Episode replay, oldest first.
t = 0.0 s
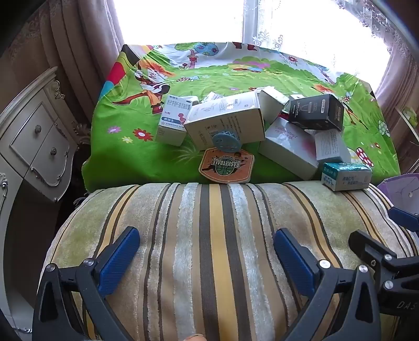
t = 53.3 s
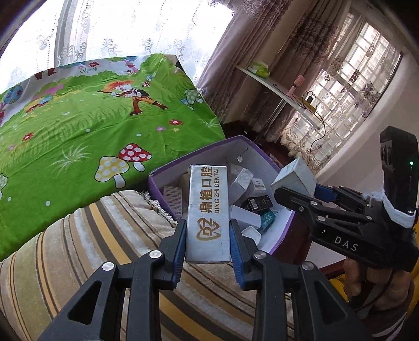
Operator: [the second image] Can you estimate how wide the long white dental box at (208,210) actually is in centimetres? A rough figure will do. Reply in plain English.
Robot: The width across the long white dental box at (208,210) works out to 3 cm.
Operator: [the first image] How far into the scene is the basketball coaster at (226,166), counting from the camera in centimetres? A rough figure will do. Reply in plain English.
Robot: The basketball coaster at (226,166) appears at a camera distance of 20 cm.
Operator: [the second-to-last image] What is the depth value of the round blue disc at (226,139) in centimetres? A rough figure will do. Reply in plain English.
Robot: From where the picture was taken, the round blue disc at (226,139) is about 18 cm away.
